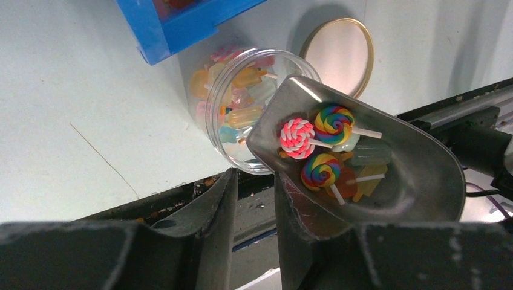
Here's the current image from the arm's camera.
In a Ken Burns effect going from the gold-rimmed lid to the jar, does the view drift left or right?
Left.
On a mirror-reversed display of this view, which side of the jar would the gold-rimmed lid show up on, right or left?
Left.
